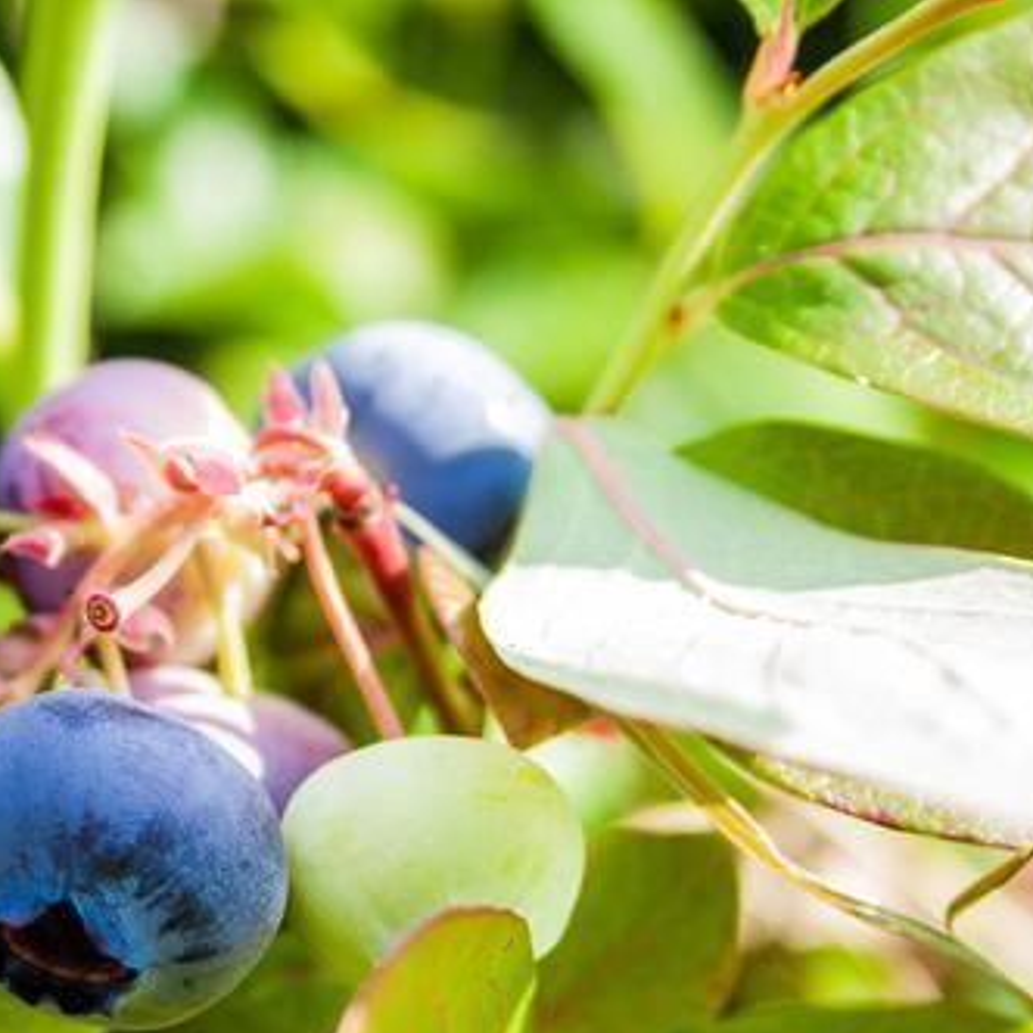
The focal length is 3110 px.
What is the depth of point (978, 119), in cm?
14.4
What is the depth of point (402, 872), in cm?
12.5
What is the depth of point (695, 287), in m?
0.16
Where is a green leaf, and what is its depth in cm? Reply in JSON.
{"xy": [835, 642], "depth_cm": 11.6}
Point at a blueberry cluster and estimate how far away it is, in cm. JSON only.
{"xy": [82, 692], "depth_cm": 12.5}
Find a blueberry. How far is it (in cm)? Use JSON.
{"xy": [98, 860], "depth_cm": 12.0}
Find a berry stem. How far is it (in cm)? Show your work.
Position in the image: (346, 626)
Edges: (300, 518), (393, 738)
Size in pixels = sqrt((393 - 300)**2 + (738 - 518)**2) = 239 px
Real size ~ 1.1 cm
Distance = focal length * real size / size in pixels = 3110 * 1.1 / 239 = 14.3 cm
